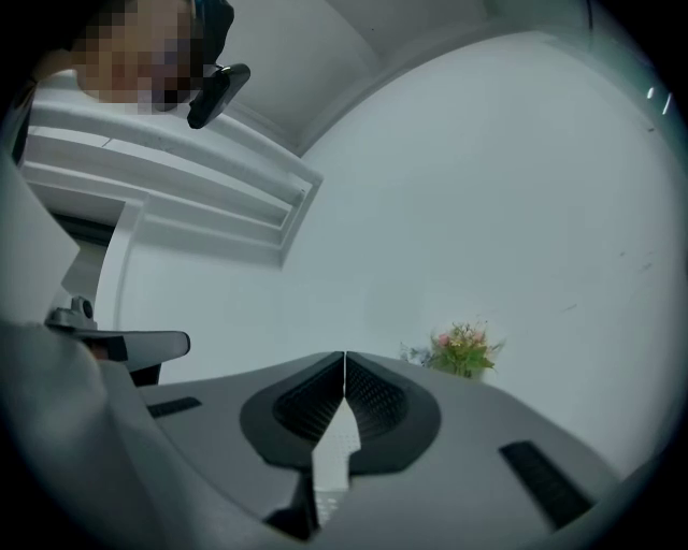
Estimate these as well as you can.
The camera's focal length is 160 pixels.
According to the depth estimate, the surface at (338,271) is 28.7 inches from the camera.
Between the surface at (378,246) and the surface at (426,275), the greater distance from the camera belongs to the surface at (378,246).
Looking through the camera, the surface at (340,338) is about 26.0 inches away.
